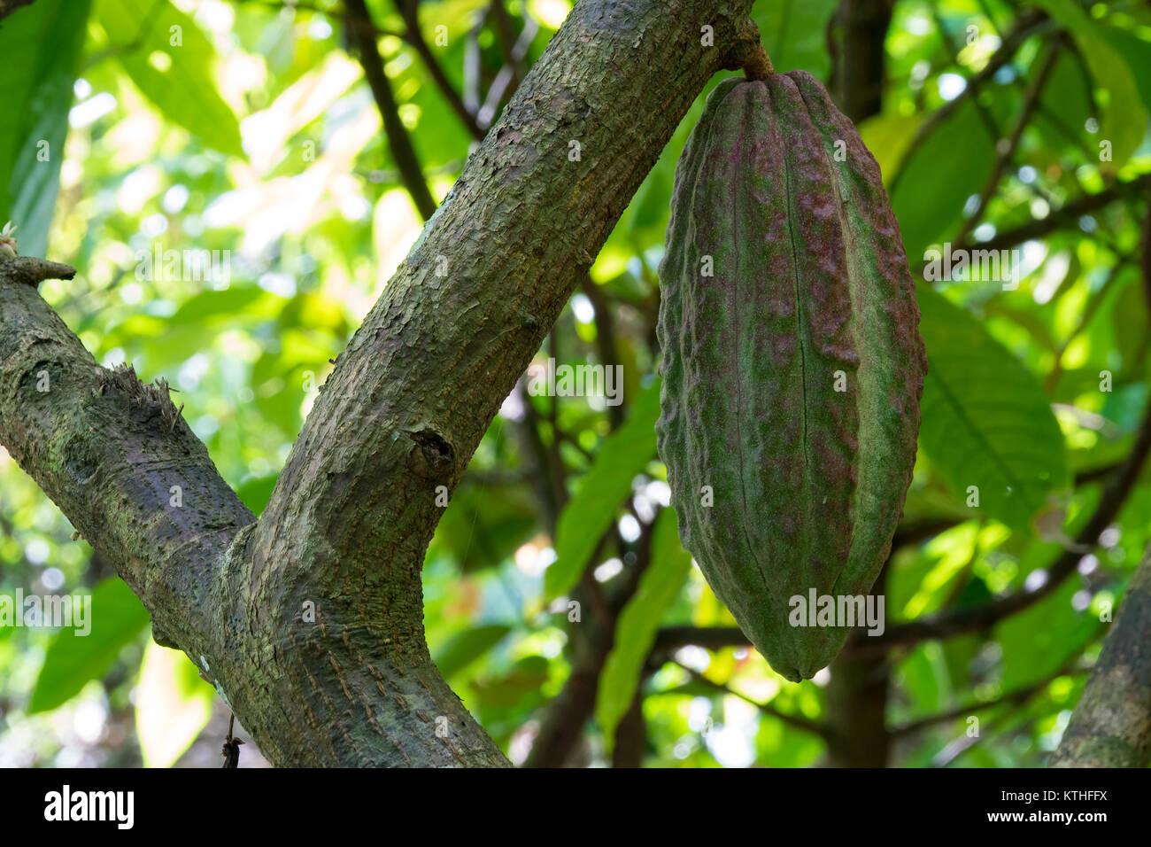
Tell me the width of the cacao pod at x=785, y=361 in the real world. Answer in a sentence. In reality, the cacao pod at x=785, y=361 is 83 millimeters wide.
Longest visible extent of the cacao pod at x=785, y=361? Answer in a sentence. The maximum extent of the cacao pod at x=785, y=361 is roughly 190 millimeters.
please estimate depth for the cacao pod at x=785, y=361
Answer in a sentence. In camera coordinates, the cacao pod at x=785, y=361 has a depth of 537 millimeters.
